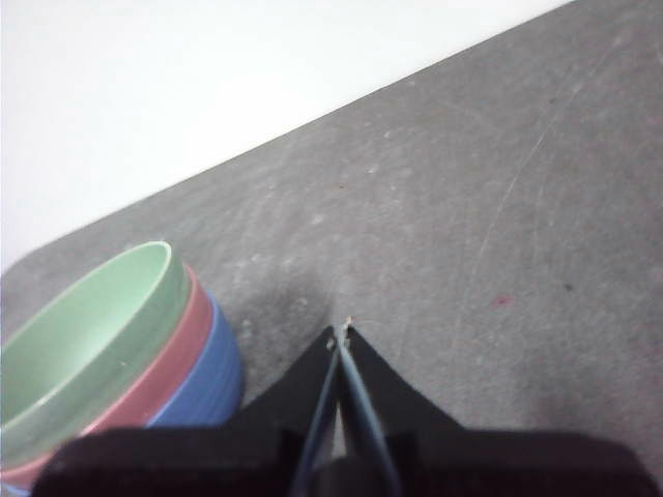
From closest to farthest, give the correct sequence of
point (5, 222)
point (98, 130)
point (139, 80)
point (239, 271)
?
point (239, 271) → point (139, 80) → point (98, 130) → point (5, 222)

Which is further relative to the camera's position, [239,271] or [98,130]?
[98,130]

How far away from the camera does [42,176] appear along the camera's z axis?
895 millimetres

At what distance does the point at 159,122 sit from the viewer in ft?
2.67

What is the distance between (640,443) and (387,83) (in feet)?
2.15

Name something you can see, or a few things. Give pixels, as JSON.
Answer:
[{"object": "green bowl", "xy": [88, 347]}]

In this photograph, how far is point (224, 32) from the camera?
0.72 meters

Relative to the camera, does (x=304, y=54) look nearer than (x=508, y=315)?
No

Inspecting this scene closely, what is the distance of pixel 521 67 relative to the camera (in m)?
0.54

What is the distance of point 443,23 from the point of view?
691mm

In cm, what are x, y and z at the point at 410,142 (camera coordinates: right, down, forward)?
(8.0, -11.8, 52.7)

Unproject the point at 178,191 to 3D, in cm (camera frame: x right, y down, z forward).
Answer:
(-28.6, -9.9, 83.0)

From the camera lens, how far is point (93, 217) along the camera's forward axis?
0.94 metres

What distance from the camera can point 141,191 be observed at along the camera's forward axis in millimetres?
898

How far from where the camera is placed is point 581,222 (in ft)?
0.99

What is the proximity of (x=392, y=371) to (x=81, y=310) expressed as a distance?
30.7 cm

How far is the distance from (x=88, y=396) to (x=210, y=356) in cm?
7.5

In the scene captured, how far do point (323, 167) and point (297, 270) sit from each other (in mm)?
212
